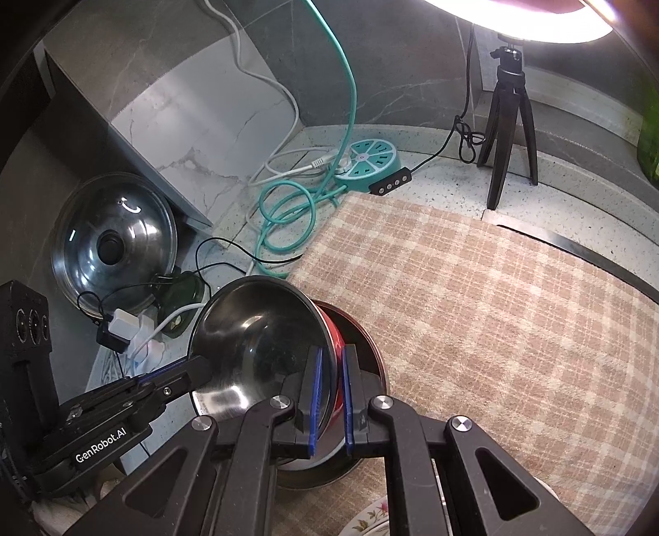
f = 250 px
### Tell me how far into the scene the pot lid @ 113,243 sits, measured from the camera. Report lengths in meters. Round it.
0.34 meters

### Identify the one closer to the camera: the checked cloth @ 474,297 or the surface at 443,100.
The checked cloth @ 474,297

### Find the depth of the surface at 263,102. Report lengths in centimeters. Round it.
38 centimeters

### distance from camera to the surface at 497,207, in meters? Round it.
0.27 meters

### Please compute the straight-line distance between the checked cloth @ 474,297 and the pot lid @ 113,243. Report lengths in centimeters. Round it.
56 centimeters

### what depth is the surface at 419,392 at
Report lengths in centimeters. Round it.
19 centimeters

